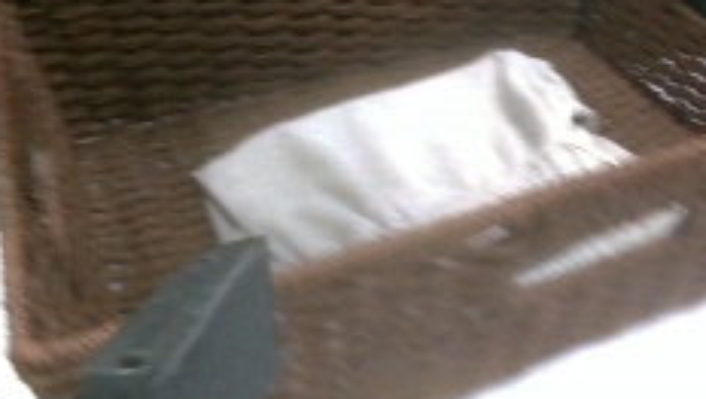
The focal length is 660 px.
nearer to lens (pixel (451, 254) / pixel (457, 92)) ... pixel (451, 254)
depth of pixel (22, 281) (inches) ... 7.7
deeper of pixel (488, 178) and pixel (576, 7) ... pixel (576, 7)
